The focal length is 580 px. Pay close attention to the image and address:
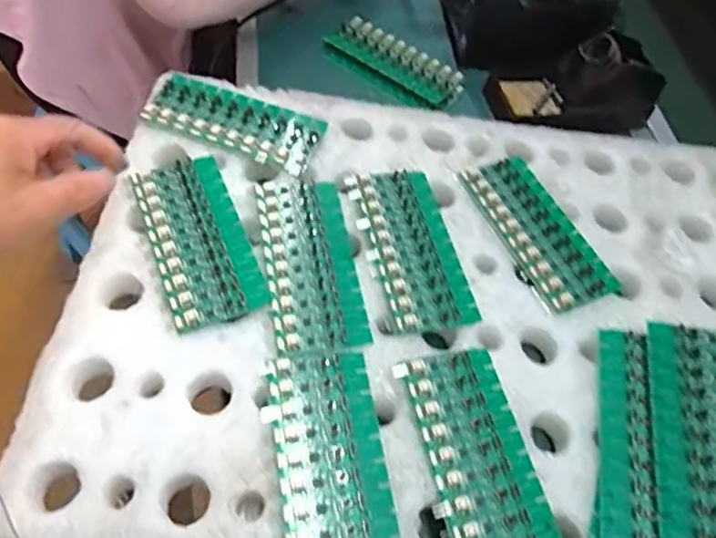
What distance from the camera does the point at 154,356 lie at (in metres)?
0.357

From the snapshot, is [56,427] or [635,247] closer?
[56,427]

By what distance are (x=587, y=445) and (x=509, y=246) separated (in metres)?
0.149

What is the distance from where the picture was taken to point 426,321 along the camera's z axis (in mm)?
391

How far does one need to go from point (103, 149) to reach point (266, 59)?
276 millimetres

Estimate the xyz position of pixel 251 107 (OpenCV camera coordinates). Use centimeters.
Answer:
(-8.8, -13.4, 48.1)

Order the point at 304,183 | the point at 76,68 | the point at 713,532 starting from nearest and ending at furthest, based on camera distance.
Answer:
the point at 713,532 < the point at 304,183 < the point at 76,68

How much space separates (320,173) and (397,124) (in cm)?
9.4

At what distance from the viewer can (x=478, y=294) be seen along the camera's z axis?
16.27 inches

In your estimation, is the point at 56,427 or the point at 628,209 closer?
the point at 56,427

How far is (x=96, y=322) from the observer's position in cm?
36.7

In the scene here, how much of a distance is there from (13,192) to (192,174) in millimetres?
149

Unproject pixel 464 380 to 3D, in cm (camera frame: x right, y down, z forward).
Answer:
(6.7, 7.1, 36.8)

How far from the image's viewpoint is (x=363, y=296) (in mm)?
398

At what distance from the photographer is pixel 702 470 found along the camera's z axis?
13.01 inches

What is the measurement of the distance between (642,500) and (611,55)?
1.257 feet

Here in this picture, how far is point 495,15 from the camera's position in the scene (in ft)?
1.842

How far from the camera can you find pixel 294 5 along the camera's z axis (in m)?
0.617

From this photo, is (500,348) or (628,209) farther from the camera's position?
(628,209)

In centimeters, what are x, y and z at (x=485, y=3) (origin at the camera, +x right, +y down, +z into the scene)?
(12.2, -25.4, 55.6)

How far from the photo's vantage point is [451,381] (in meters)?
0.368

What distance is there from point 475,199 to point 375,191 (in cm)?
7.9

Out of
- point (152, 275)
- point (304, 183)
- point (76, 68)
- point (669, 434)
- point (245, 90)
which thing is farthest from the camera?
point (76, 68)
